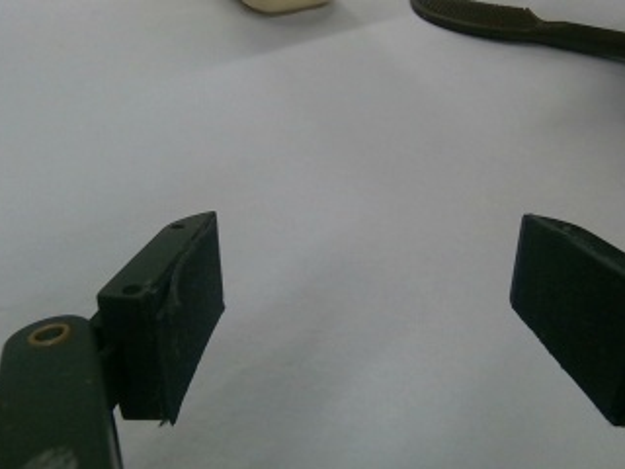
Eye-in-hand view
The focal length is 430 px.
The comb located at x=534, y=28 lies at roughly 32.8 centimetres from the camera.
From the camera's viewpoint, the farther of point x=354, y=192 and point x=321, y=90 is point x=321, y=90.
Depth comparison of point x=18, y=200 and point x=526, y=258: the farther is point x=18, y=200.
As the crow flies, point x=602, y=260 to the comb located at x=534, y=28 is 32.7 centimetres.
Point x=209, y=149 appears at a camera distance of 20.5 centimetres.
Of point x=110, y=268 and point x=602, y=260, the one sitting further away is point x=110, y=268.
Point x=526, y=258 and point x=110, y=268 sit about 14.3 centimetres from each other.
